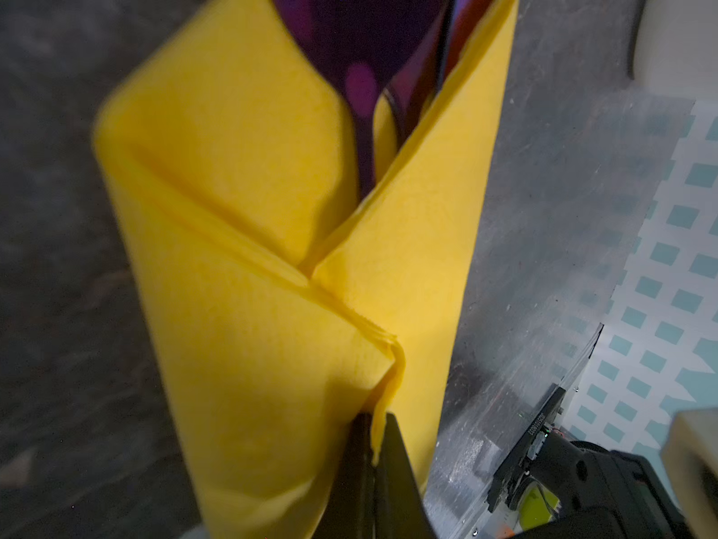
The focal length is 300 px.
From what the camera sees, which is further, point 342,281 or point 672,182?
point 672,182

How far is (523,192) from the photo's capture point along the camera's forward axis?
5.13 inches

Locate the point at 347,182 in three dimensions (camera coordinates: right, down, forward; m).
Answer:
(-0.002, -0.017, 0.064)

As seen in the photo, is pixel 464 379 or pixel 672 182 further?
pixel 672 182

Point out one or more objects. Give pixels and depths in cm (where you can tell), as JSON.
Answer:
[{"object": "purple spoon", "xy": [356, 41], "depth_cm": 5.4}, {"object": "napkin", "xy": [240, 327]}]

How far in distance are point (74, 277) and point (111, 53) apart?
2.9 centimetres

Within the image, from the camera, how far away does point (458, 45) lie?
0.07 meters

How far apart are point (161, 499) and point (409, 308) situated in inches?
2.80

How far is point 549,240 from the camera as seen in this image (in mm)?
177

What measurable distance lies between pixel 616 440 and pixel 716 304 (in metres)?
0.32

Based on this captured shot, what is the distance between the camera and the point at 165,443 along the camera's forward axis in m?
0.06

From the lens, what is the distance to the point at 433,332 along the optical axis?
4.11 inches

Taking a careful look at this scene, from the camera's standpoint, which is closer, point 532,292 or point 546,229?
point 546,229

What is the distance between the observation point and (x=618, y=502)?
0.377 feet

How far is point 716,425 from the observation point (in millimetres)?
68

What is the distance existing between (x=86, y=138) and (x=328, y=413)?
0.07 meters

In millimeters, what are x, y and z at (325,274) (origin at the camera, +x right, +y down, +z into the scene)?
(-7, 1, 67)

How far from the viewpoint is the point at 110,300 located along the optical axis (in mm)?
49
